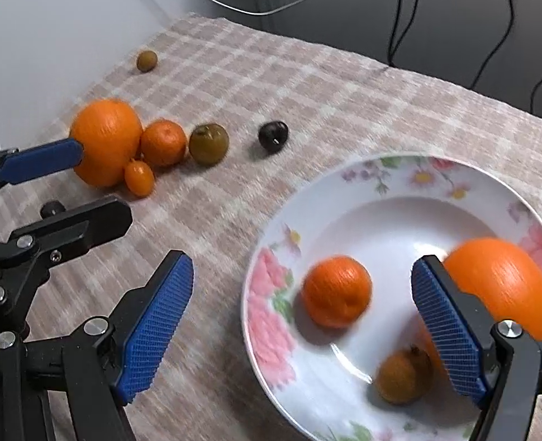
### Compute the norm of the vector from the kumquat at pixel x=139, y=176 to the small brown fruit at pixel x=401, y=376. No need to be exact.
Estimated: 23 centimetres.

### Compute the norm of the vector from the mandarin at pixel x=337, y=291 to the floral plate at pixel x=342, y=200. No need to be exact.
Estimated: 6 centimetres.

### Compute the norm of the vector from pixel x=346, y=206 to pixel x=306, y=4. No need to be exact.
Estimated: 41 centimetres.

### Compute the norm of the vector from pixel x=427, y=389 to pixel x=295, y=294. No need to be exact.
Estimated: 9 centimetres.

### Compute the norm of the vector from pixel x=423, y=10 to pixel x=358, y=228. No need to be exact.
Estimated: 33 centimetres.

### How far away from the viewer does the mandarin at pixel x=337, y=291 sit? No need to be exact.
Maybe 16 centimetres.

